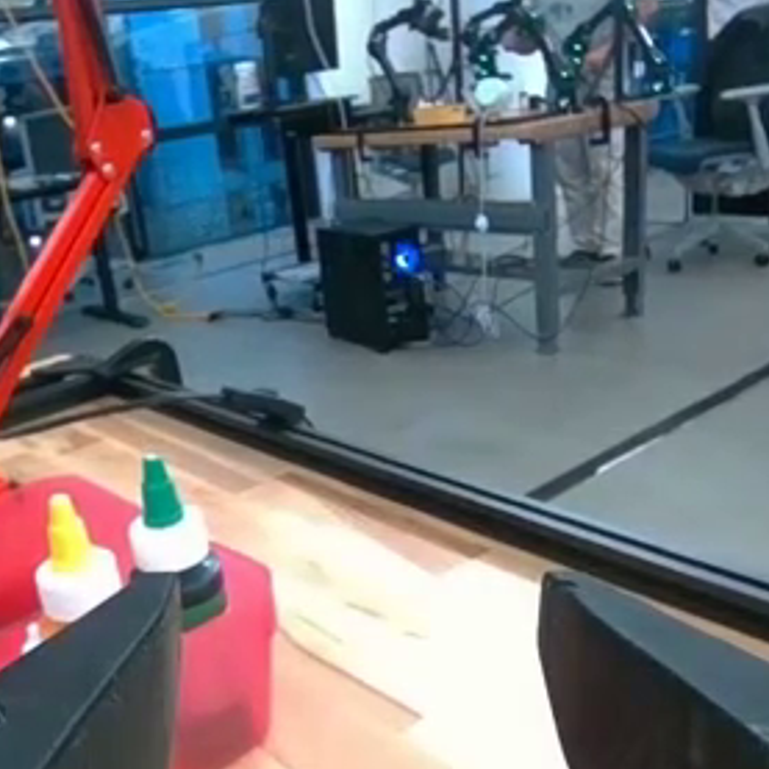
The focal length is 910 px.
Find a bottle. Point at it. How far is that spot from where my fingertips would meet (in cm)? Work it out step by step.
Where the fingertips would meet: pixel (380, 628), depth ~ 10.9 cm
Bottle: pixel (170, 539), depth ~ 31.8 cm
Forward = object depth - fingertip depth = 31.8 - 10.9 = 20.9 cm
Right of the fingertips ~ -5.3 cm
Down from the fingertips ~ 0.5 cm
Total distance = sqrt(forward**2 + right**2 + down**2) = sqrt(20.9**2 + (-5.3)**2 + 0.5**2) = 21.6 cm
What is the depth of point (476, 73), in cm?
309.2
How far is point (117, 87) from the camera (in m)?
0.492
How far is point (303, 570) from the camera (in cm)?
48.0
